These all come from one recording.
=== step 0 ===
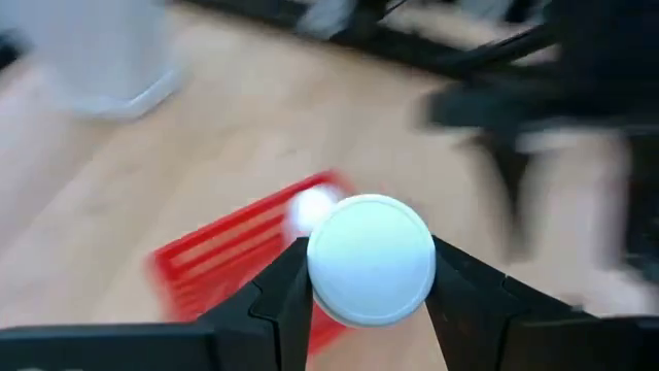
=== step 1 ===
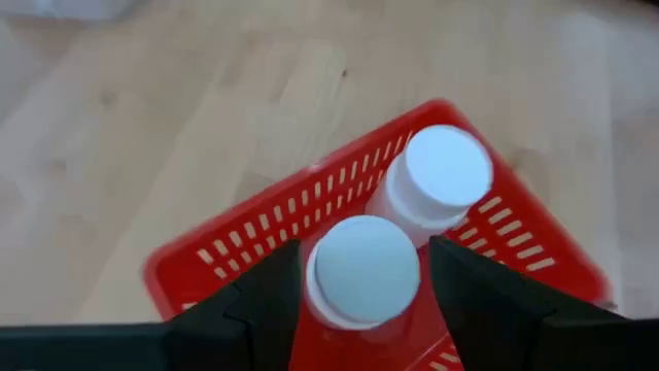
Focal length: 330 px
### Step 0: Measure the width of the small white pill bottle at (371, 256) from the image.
35 millimetres.

